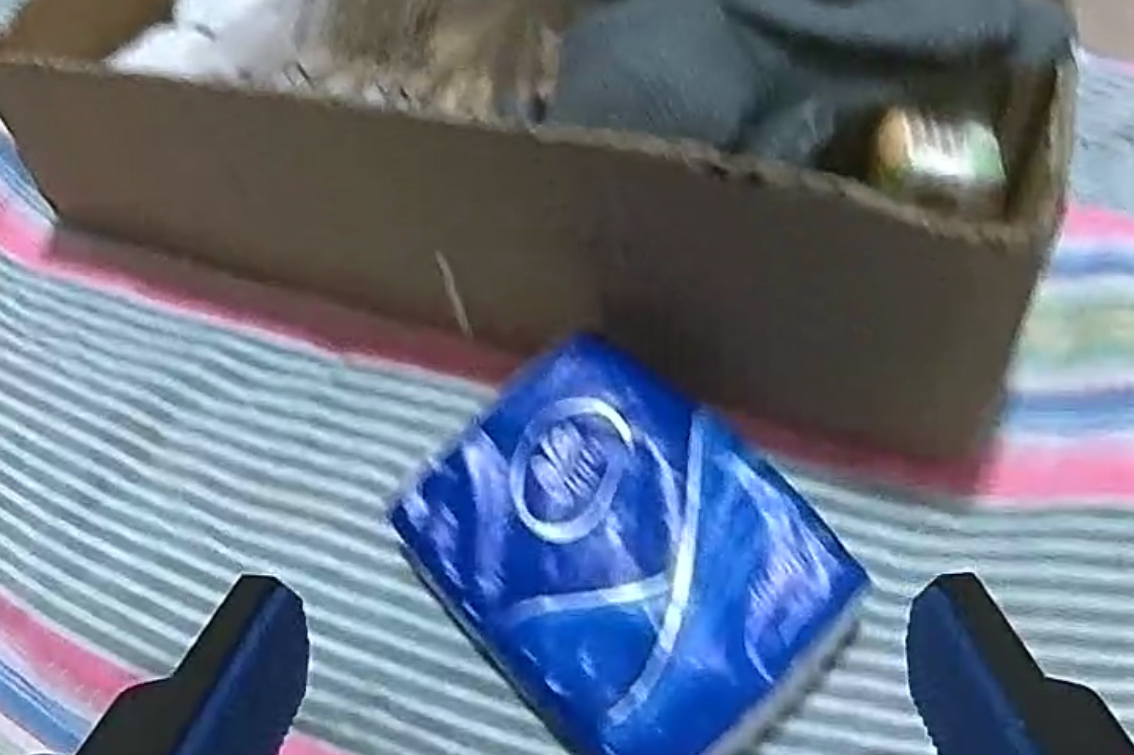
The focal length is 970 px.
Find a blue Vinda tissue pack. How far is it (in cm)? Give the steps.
Position in the image: (608, 541)
Opposite edges: (484, 413), (775, 716)
Size in pixels = √((775 − 484)² + (716 − 413)²) = 420 px
Real size ≈ 7.5 cm
Distance = focal length × real size ÷ size in pixels = 970 × 7.5 ÷ 420 = 17.3 cm
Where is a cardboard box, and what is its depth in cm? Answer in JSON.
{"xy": [800, 298], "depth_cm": 16.5}
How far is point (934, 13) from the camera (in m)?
0.18
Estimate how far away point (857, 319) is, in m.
0.16
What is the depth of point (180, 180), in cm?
20.9
